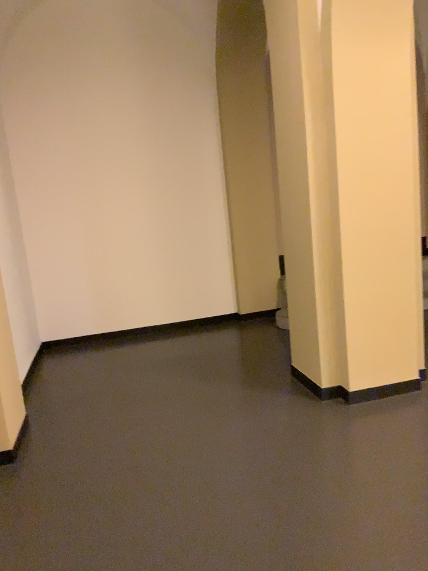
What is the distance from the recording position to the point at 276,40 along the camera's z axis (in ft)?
9.92

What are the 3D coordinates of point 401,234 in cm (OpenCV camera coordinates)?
(123, -29, 310)

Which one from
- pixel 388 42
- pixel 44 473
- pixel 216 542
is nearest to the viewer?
pixel 216 542

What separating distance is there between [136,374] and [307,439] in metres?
1.85

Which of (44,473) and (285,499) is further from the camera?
(44,473)

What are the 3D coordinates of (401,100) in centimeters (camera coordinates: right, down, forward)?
(119, -113, 299)

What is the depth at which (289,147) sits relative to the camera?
3248 mm

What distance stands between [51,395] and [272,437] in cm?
196

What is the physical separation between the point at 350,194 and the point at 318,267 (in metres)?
0.51

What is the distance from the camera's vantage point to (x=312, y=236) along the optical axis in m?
3.17

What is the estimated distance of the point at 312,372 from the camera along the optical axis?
344 centimetres

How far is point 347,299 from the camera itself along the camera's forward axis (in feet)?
10.1

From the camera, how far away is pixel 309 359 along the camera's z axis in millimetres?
3434

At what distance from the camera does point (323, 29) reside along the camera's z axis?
2832 millimetres

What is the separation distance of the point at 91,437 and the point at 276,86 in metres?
2.60

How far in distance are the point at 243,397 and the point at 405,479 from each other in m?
1.39

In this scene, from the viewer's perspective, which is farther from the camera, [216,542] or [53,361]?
[53,361]

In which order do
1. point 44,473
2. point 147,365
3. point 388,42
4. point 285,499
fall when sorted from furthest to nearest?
point 147,365, point 388,42, point 44,473, point 285,499

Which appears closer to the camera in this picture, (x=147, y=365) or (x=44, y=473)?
(x=44, y=473)

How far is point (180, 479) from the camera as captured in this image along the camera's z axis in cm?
251

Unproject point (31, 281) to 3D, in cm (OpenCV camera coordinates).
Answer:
(-188, 2, 490)

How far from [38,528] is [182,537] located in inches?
27.6

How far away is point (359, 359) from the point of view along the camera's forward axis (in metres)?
3.16
